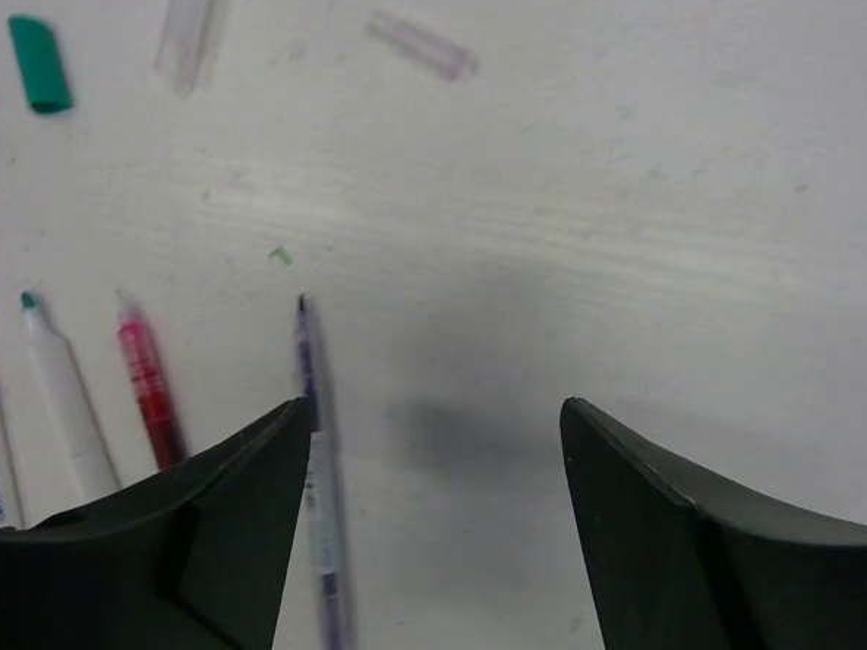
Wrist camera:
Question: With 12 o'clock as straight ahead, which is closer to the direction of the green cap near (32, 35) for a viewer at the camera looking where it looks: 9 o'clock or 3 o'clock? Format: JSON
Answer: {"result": "9 o'clock"}

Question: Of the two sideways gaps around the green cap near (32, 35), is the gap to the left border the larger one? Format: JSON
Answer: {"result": "no"}

